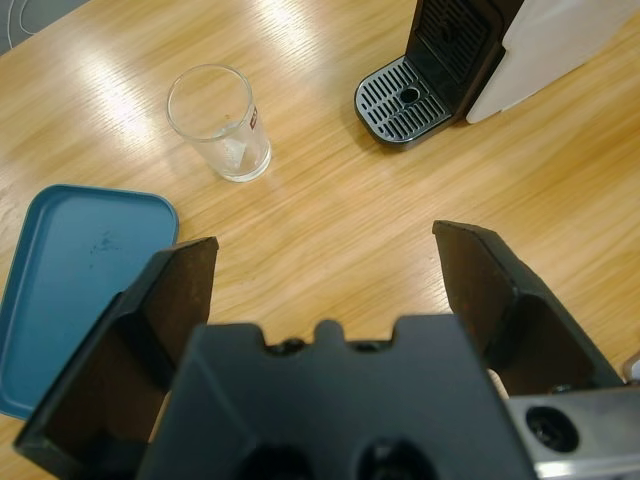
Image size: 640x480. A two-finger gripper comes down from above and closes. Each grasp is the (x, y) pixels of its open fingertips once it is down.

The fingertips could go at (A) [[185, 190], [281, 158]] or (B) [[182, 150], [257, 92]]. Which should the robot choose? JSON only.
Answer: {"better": "B", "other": "slips"}

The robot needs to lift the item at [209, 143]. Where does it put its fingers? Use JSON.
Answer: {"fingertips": [[175, 144], [261, 93]]}

